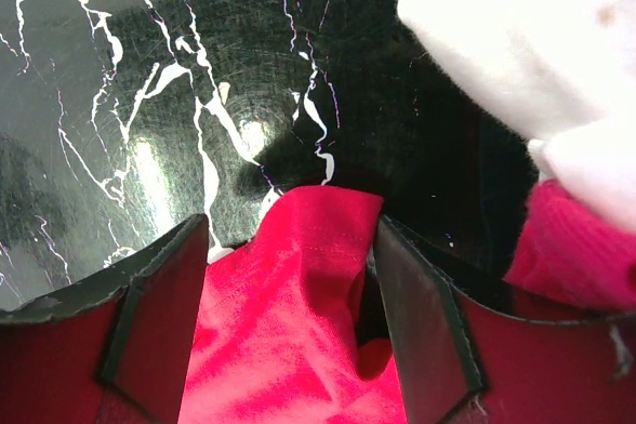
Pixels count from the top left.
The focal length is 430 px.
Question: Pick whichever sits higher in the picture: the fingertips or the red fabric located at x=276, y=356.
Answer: The fingertips.

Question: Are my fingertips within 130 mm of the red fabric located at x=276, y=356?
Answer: Yes.

